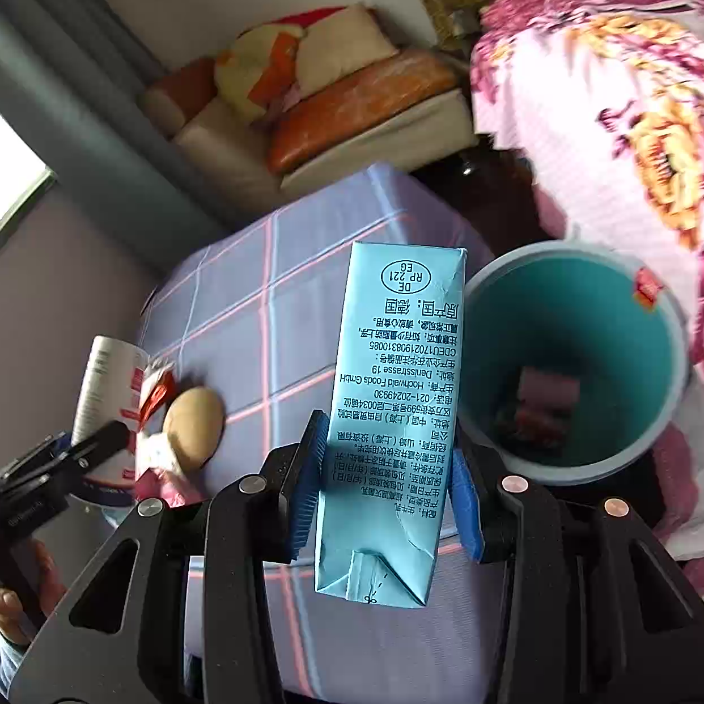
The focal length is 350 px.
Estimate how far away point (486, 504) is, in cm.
7.4
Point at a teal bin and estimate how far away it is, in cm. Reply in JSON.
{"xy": [577, 359], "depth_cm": 44.2}
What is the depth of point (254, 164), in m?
0.938
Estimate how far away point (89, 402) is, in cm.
15.5
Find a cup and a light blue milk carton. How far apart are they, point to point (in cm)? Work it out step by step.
Cup: at (106, 398), depth ≈ 16.4 cm
Light blue milk carton: at (390, 421), depth ≈ 10.5 cm
Gap across the image ≈ 17.5 cm
Depth gap = 16.4 − 10.5 = 5.9 cm
Distance = √(gap across the image² + depth gap²) = √(17.5² + 5.9²) = 18.5 cm
